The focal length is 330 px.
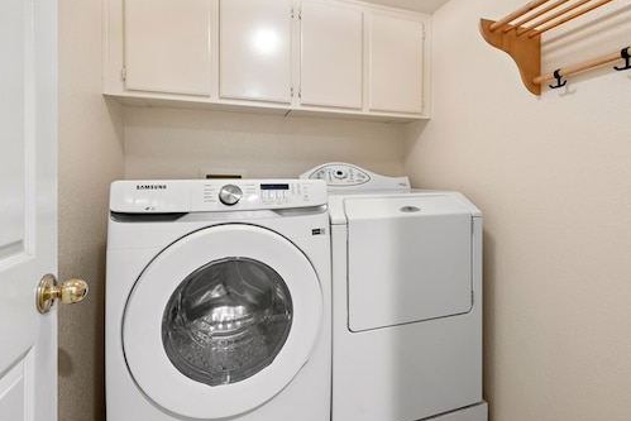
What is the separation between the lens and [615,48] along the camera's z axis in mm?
1016

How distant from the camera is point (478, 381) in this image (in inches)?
60.7

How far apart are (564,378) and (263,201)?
1.33 m

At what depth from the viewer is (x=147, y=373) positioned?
1.12 meters

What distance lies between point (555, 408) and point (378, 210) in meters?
1.03

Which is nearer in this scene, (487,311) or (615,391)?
(615,391)

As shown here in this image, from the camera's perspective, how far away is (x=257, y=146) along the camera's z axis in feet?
6.69

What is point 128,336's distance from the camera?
1.10 m

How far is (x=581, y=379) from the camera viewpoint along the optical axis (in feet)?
3.94

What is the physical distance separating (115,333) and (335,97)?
1.44 meters

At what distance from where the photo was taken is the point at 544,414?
1345 mm

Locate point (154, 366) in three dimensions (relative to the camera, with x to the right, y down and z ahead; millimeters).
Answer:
(-506, 490, 1122)

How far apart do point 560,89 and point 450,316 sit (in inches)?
40.4

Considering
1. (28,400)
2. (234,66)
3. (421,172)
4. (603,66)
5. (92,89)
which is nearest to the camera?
(28,400)

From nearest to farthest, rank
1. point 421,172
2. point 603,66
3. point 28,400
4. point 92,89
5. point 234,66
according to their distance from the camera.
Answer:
point 28,400 < point 603,66 < point 92,89 < point 234,66 < point 421,172

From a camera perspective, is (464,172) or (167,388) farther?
(464,172)

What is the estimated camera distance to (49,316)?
73 centimetres

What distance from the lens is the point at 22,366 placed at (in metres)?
0.64

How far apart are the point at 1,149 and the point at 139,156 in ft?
4.65

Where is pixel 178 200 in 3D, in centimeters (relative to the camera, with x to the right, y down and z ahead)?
(-45, -4, 114)

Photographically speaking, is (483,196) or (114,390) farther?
(483,196)

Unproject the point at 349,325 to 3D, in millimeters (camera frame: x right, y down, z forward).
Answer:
(140, 448, 1332)

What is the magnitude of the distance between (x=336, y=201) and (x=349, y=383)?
0.73 m
